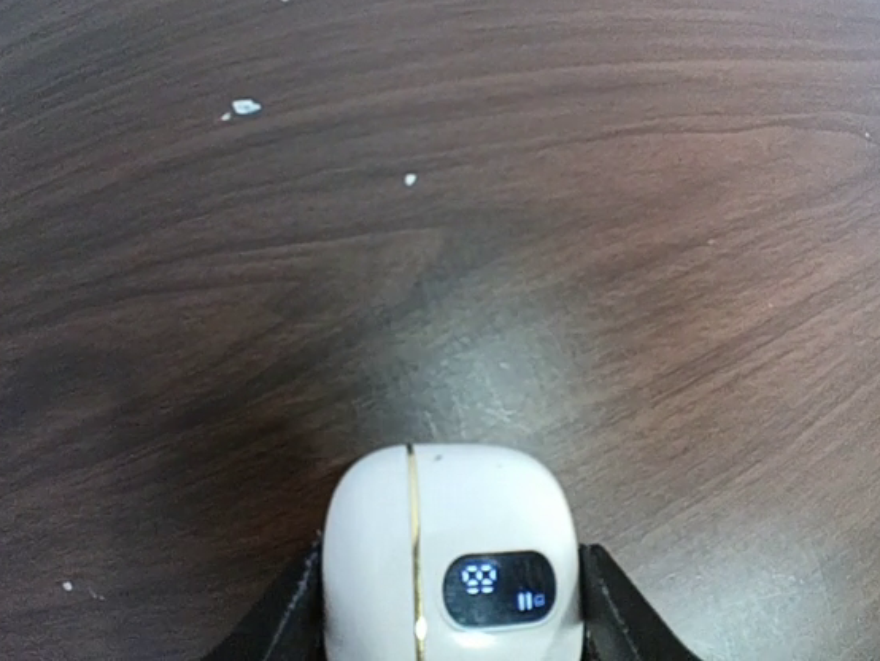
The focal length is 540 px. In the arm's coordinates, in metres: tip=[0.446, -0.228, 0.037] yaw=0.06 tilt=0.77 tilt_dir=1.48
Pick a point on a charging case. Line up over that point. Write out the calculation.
Charging case: at (450, 558)
Going straight down, the gripper lands at: (453, 572)
Offset right in the image ≈ -0.005 m
Offset up in the image ≈ 0.007 m
Image right, in the arm's axes = (cos(yaw), sin(yaw)) = (cos(0.06), sin(0.06)) = (0.998, 0.060)
Image up, in the arm's axes = (-sin(yaw), cos(yaw)) = (-0.060, 0.998)
Move = offset right × image right + offset up × image up = -0.005 × (0.998, 0.060) + 0.007 × (-0.060, 0.998) = (-0.005, 0.007) m
Goal = tip + move = (0.446, -0.228) + (-0.005, 0.007) = (0.441, -0.221) m
Distance to move = √((-0.005)² + 0.007²) = 0.009 m
Lined up before the move (within 0.02 m)? 0.009 < 0.02, so yes
